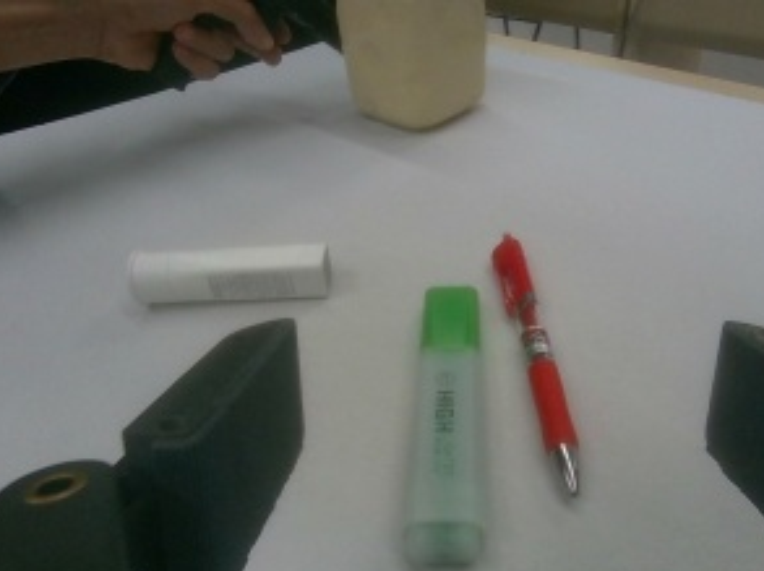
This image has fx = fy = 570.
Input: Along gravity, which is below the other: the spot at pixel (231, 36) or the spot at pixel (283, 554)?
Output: The spot at pixel (283, 554).
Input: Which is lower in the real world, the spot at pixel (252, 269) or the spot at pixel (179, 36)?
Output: The spot at pixel (252, 269).
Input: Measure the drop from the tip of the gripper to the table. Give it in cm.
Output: 8.8 centimeters.
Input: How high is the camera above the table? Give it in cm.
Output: 16.7 centimeters.
